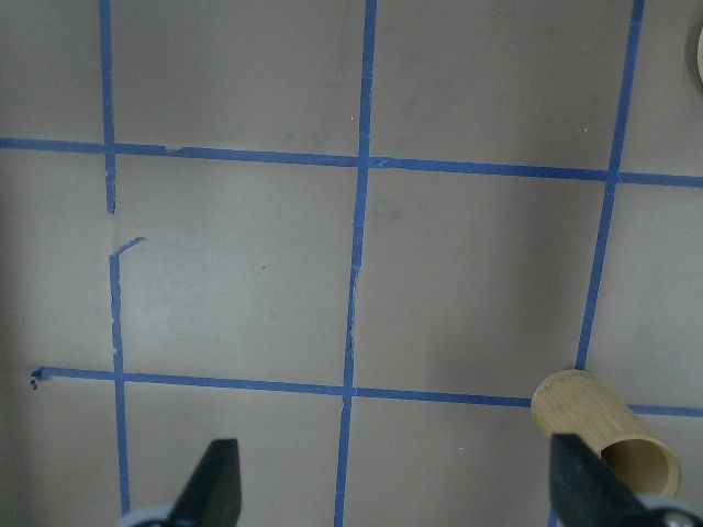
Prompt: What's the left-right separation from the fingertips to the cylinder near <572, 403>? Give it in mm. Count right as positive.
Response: 190

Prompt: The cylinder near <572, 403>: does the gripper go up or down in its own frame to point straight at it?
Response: down

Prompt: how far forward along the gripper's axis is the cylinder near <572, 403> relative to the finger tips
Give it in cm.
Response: 30.3

